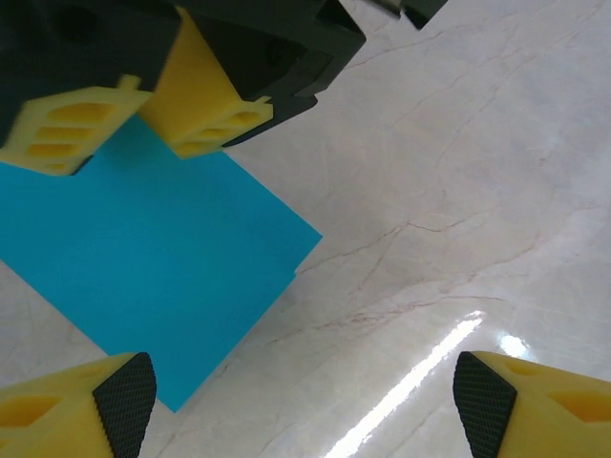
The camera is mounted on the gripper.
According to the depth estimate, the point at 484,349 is 16.8 cm from the camera.
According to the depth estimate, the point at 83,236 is 15.7 cm from the camera.
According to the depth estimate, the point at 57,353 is 15.0 cm from the camera.
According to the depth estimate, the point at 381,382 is 16.1 cm from the camera.
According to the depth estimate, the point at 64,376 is 7.6 cm from the camera.
